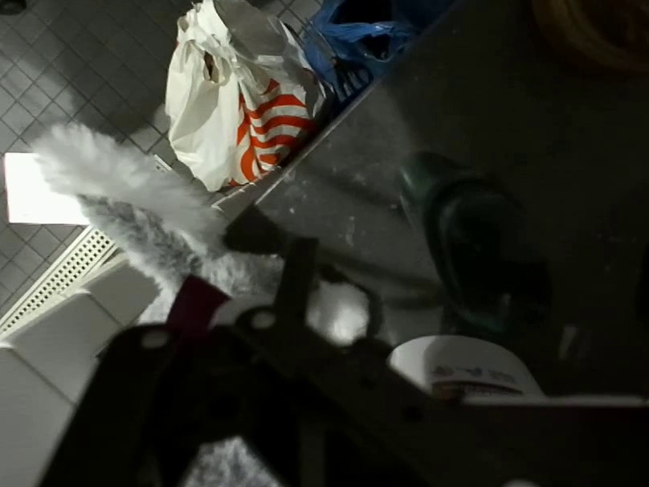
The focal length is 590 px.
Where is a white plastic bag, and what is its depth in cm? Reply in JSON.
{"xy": [246, 96], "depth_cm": 95.0}
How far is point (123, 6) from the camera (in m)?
1.113
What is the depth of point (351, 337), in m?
0.270
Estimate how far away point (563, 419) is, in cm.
9.1
